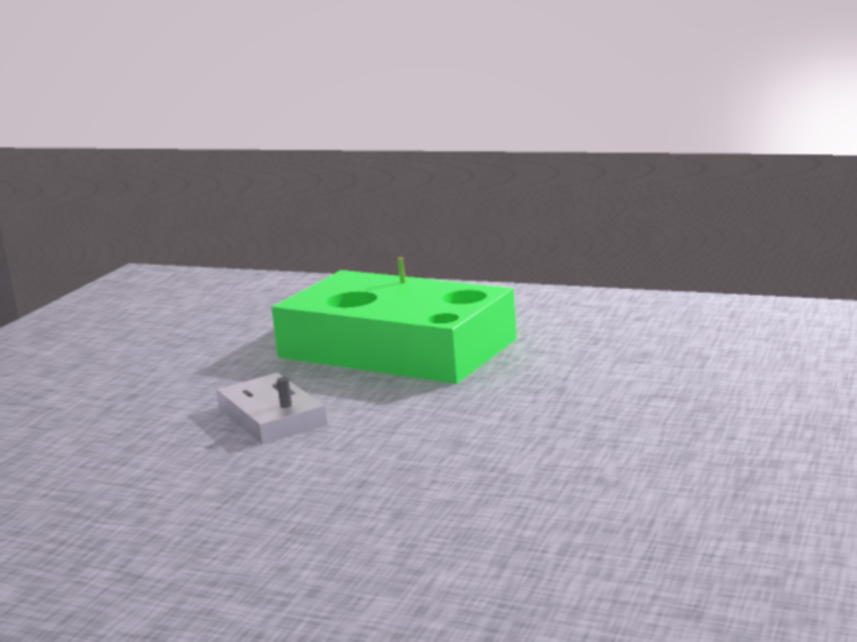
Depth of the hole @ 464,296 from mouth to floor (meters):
0.009
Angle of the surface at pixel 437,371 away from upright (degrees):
0
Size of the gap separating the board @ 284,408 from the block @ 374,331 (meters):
0.051
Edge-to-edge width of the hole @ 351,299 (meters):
0.037
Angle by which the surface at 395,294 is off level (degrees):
0
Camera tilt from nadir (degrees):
71
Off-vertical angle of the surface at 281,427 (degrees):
1
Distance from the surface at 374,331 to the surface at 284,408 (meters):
0.102
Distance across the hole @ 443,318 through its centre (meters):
0.022
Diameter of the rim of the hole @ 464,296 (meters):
0.032
